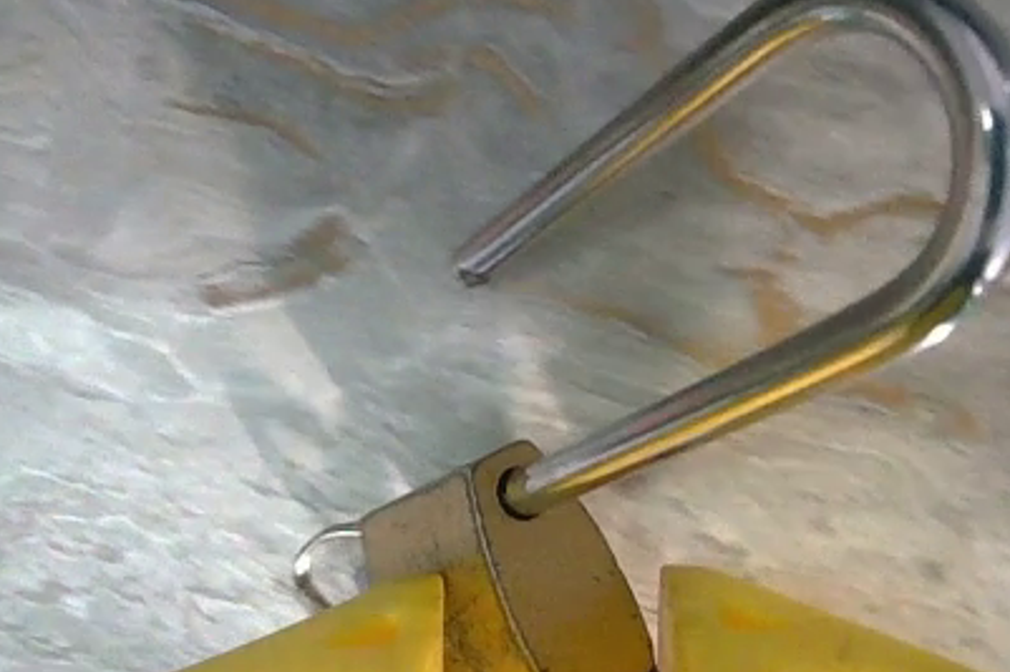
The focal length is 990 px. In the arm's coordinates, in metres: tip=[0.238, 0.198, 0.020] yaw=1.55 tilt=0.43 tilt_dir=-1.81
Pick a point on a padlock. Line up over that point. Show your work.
Padlock: pixel (527, 617)
Where the gripper would land: (562, 623)
Offset right in the image ≈ 0.001 m
Offset up in the image ≈ 0.007 m
Image right, in the arm's axes = (cos(yaw), sin(yaw)) = (cos(1.55), sin(1.55)) = (0.021, 1.000)
Image up, in the arm's axes = (-sin(yaw), cos(yaw)) = (-1.000, 0.021)
Move = offset right · image right + offset up · image up = 0.001 · (0.021, 1.000) + 0.007 · (-1.000, 0.021) = (-0.007, 0.001) m
Goal = tip + move = (0.238, 0.198) + (-0.007, 0.001) = (0.231, 0.199) m
Distance to move = √((-0.007)² + 0.001²) = 0.007 m
Lined up to begin with (within 0.02 m)? 0.007 < 0.02, so yes
